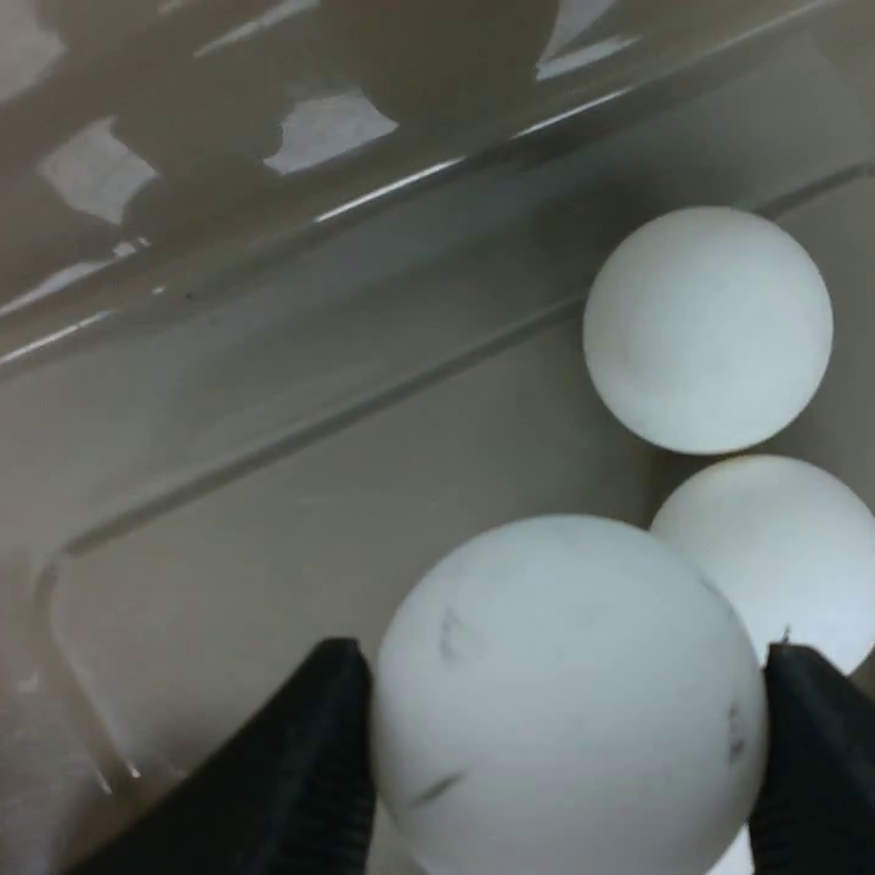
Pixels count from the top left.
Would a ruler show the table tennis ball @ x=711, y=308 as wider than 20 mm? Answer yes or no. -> yes
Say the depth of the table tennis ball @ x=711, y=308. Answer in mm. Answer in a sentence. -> I'd say 167 mm.
